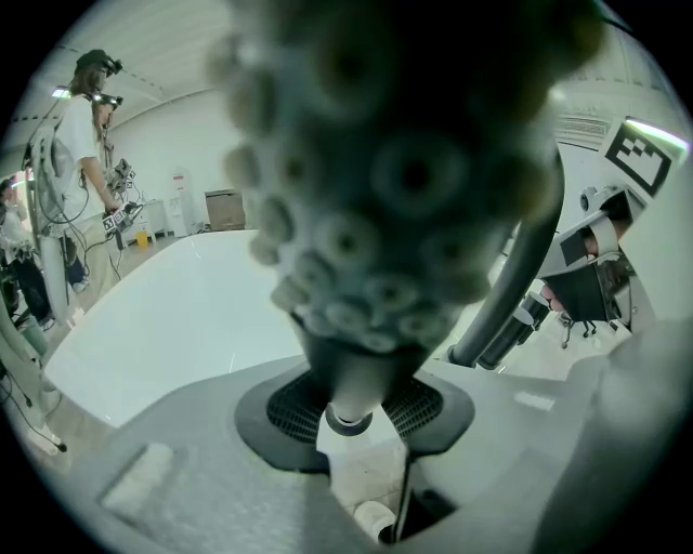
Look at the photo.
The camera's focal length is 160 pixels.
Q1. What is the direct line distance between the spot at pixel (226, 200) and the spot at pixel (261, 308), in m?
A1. 2.135 meters

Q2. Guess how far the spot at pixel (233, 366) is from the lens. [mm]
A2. 489 millimeters

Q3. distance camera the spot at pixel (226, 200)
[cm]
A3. 186.7 centimeters

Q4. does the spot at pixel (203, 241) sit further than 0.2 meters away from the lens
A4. yes

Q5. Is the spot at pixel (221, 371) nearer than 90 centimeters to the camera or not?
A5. yes

